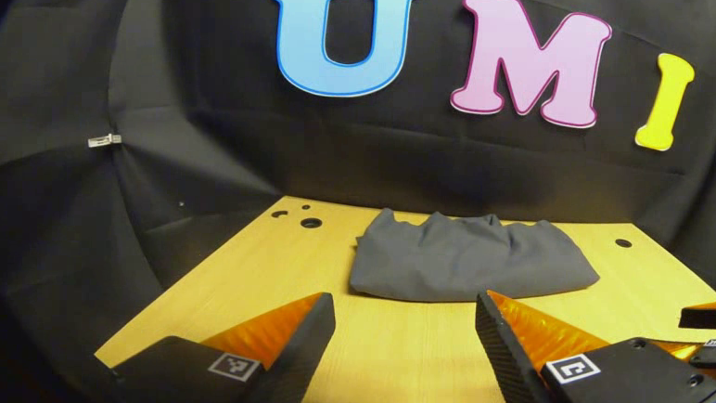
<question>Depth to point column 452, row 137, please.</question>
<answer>Around 0.616m.</answer>
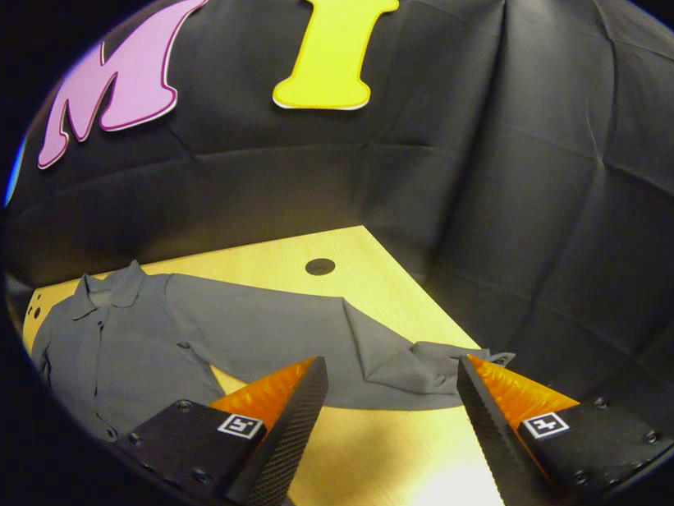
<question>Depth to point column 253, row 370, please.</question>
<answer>Around 0.258m.</answer>
